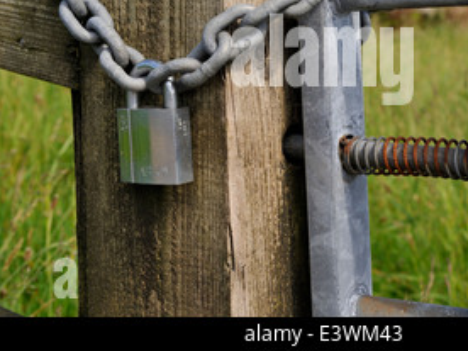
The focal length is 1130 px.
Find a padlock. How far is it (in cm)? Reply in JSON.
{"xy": [155, 141], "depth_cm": 82.4}
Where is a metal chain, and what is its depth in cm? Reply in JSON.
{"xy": [216, 27], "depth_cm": 79.1}
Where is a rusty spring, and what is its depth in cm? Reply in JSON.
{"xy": [409, 156], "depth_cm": 81.2}
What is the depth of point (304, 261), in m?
0.866
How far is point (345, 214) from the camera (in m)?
0.832
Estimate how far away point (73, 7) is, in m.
0.860
